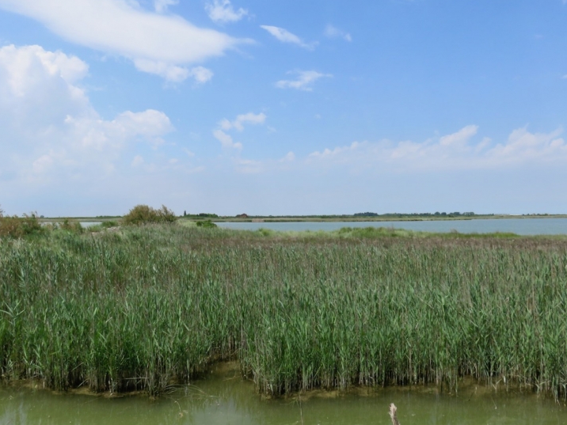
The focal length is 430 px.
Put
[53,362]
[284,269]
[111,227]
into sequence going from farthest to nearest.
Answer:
1. [111,227]
2. [284,269]
3. [53,362]

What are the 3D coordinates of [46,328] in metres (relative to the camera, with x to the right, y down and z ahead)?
(-2.67, 1.30, 4.78)

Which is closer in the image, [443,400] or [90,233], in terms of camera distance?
[443,400]

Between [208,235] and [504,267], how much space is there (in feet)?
43.1

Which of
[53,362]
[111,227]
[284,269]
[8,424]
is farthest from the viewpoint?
[111,227]

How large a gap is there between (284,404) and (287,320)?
116cm

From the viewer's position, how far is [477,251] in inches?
413

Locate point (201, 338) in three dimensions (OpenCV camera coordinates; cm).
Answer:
(-97, 150, 506)

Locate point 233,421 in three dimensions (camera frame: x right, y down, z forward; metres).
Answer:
(-0.45, 1.89, 3.82)

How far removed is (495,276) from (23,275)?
772cm

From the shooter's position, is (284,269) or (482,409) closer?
(482,409)

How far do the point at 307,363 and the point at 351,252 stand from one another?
20.8ft

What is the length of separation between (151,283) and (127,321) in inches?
108

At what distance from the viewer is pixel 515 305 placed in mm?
5382

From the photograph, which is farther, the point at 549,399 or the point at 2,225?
the point at 2,225

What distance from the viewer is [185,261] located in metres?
9.11

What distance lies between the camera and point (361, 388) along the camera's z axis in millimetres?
4526

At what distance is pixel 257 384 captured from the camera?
4.44m

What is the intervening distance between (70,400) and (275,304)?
8.40ft

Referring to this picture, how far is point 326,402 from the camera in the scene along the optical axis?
4213 millimetres

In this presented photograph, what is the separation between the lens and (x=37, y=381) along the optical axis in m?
4.64

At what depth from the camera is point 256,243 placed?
1487cm

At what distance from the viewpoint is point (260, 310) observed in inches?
220
